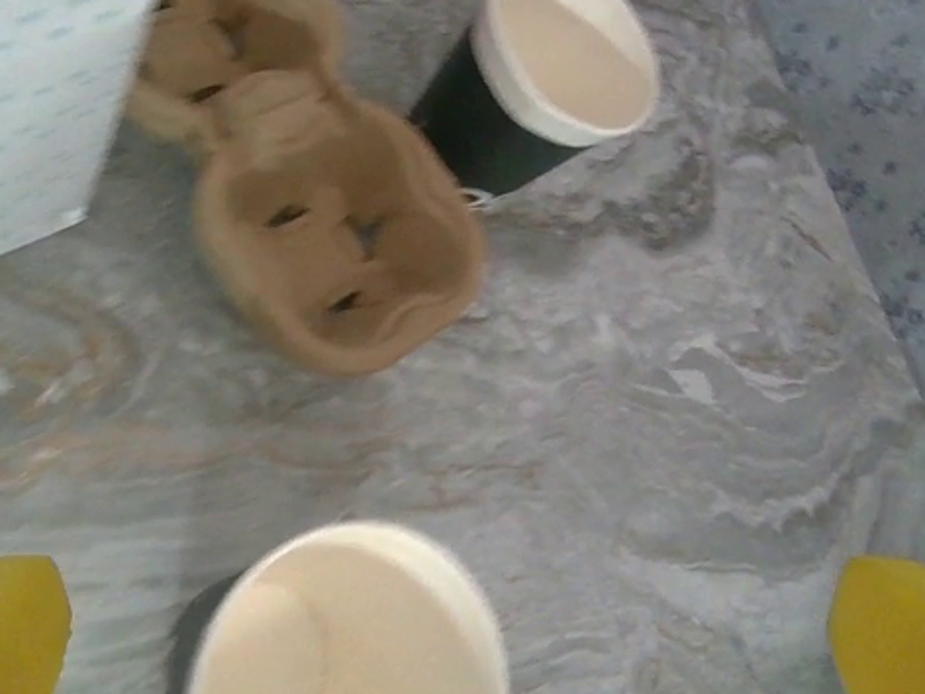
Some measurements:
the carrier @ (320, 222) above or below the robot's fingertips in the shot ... Above
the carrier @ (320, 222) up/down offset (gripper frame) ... 1.6 in down
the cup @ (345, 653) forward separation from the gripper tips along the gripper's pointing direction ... 5.3 in
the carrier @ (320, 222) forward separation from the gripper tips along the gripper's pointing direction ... 10.1 in
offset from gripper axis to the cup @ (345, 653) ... 1.5 in left and 6.7 in down
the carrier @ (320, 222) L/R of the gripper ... Left
